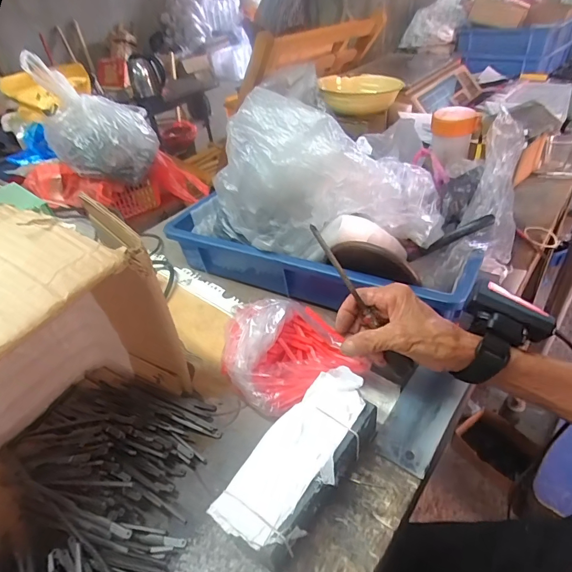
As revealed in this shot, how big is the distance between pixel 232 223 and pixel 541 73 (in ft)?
3.87

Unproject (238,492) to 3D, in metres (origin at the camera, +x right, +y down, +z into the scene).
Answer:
(-0.037, 0.162, 0.317)

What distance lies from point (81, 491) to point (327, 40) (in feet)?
3.61

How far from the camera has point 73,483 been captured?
13.74 inches

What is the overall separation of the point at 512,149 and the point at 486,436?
29.87 inches

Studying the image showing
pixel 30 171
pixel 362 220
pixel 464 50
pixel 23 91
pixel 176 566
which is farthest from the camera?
pixel 464 50

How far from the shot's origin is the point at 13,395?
398 mm

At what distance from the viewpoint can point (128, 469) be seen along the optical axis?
0.36m

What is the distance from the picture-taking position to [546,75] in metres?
1.19

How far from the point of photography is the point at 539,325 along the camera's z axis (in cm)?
34.1

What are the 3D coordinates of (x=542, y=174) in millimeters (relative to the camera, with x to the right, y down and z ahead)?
(469, -204, 735)

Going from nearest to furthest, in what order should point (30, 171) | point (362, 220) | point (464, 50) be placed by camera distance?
point (362, 220) → point (30, 171) → point (464, 50)

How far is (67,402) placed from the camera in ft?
1.44

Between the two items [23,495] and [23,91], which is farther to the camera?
[23,91]

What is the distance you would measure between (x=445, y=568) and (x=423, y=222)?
1.250 feet

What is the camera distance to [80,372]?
1.500 ft

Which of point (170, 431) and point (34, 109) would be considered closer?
point (170, 431)

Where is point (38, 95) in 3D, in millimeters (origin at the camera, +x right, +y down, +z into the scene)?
(-611, -471, 996)

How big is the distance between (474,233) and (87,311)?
449 millimetres

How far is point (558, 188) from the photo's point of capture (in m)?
0.70

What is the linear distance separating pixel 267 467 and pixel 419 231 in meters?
0.33

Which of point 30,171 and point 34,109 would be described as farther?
point 34,109

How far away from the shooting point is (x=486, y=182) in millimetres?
539
